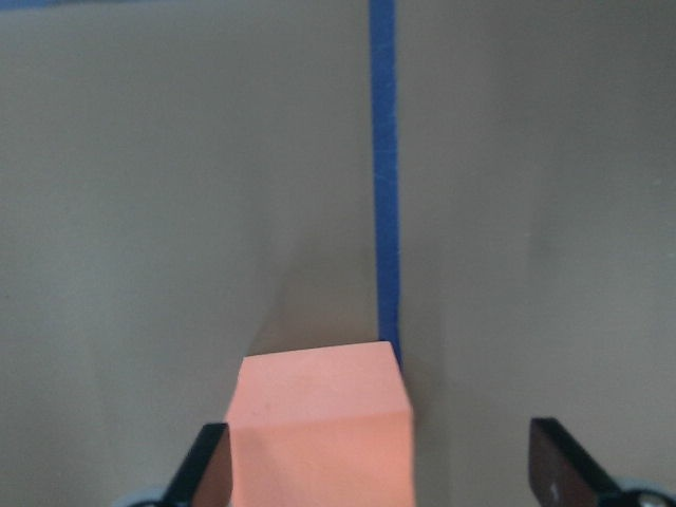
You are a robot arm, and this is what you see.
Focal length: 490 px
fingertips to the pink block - Left by 1.9 cm, up by 0.2 cm and forward by 0.6 cm.
